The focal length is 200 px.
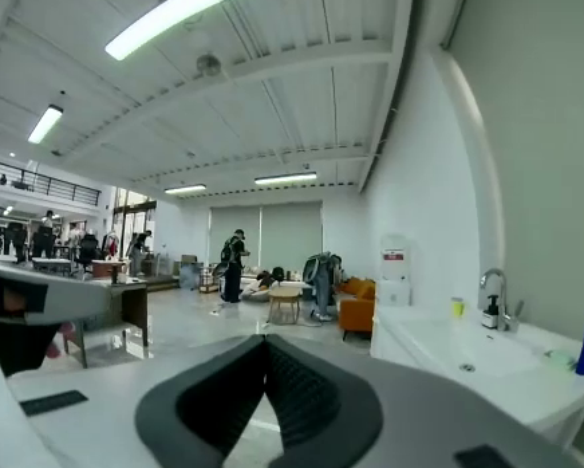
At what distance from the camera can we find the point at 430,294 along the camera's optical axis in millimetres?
1477

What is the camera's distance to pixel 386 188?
2.931 m

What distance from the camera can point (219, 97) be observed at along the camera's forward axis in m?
2.037

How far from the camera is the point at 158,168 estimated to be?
3.715 metres

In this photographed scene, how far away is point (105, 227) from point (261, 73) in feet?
19.277

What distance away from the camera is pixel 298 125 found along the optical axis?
8.898ft

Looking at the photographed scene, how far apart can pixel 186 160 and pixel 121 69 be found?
2.283 metres

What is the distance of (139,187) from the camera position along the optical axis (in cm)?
411.4

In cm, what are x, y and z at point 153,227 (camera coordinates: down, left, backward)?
(-19.4, 377.8, -477.8)

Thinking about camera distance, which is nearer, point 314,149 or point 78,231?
point 314,149

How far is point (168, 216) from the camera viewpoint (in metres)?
5.178

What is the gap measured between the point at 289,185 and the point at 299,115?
2.482 metres

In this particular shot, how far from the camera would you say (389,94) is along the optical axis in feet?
5.902

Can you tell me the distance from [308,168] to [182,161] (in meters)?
2.580

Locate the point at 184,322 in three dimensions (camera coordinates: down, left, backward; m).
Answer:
(1.412, 1.676, -2.766)

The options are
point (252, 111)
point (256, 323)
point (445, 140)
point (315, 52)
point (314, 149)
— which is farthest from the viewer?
point (314, 149)

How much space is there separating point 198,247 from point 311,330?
3645mm

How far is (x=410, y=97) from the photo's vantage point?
1618 mm

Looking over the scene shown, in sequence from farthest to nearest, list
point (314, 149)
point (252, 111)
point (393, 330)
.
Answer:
point (314, 149), point (252, 111), point (393, 330)

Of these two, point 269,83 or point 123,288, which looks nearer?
point 123,288

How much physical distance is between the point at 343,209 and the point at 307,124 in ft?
8.721

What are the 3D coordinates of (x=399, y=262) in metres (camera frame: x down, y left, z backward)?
(0.277, -1.089, -1.948)

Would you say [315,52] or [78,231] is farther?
[78,231]
